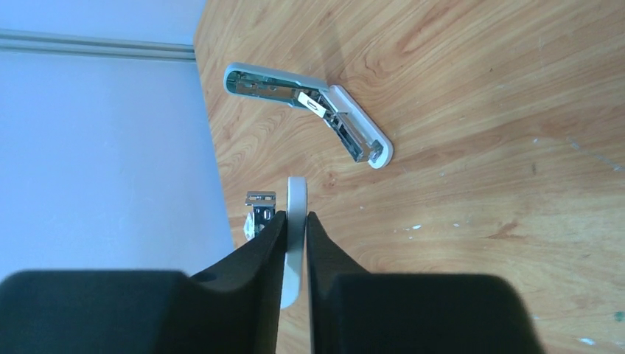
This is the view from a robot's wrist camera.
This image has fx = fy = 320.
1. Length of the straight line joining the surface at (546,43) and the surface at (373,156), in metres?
approx. 0.145 metres
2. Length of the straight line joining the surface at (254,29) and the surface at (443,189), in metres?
approx. 0.379 metres
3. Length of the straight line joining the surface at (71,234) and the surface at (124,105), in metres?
approx. 0.293 metres
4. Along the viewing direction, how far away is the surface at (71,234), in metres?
approx. 0.618 metres
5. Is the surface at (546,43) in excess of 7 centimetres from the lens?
yes
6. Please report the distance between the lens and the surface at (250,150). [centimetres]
approx. 55.9 centimetres
